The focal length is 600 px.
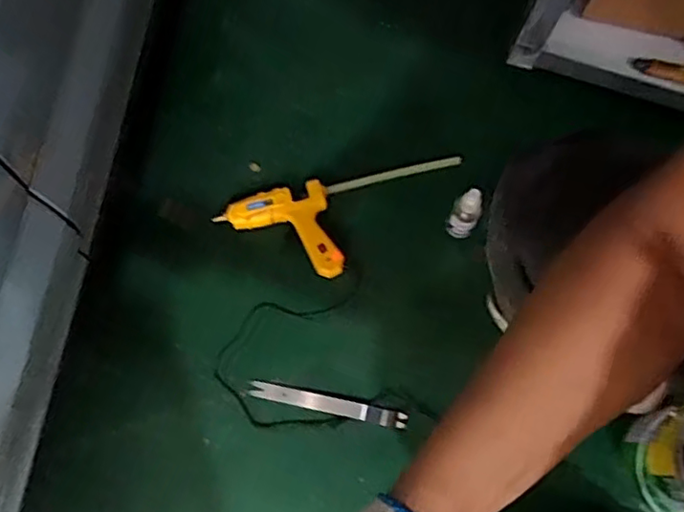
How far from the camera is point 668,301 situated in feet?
1.158

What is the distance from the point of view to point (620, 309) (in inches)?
13.52

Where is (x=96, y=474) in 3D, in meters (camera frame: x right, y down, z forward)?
(-0.356, 0.316, 0.869)

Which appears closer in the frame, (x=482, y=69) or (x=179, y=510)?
(x=179, y=510)

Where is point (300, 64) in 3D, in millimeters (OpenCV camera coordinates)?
(-76, -354, 1110)

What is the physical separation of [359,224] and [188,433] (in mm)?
415

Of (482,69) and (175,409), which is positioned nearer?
(175,409)

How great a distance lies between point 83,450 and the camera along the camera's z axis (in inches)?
34.48

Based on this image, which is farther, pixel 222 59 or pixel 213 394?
pixel 222 59

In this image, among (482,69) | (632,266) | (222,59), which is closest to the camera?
(632,266)

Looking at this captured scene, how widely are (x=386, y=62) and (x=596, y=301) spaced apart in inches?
31.54

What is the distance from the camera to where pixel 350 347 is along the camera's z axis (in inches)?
35.46

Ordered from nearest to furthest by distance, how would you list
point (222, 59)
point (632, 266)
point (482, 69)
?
point (632, 266) → point (482, 69) → point (222, 59)

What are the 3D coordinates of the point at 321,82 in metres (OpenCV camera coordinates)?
(-0.038, -0.323, 1.120)

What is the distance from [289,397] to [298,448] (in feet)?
0.239

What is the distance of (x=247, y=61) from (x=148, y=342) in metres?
0.560

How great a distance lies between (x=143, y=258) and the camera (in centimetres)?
90.9

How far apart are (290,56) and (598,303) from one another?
886 millimetres

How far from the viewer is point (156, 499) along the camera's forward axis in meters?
0.859

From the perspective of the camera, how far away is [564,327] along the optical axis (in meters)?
0.348

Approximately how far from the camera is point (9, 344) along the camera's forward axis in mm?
486

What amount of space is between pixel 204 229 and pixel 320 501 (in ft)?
1.442

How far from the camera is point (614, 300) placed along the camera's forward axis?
1.131ft
